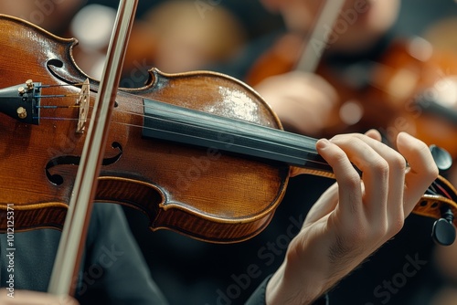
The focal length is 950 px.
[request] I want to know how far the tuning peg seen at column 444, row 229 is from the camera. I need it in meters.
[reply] About 0.714 meters.
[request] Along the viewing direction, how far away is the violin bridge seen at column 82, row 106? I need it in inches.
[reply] About 25.5 inches.
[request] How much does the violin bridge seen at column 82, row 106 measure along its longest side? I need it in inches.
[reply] About 1.5 inches.
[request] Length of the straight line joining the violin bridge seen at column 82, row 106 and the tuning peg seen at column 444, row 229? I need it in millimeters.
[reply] About 284 millimeters.
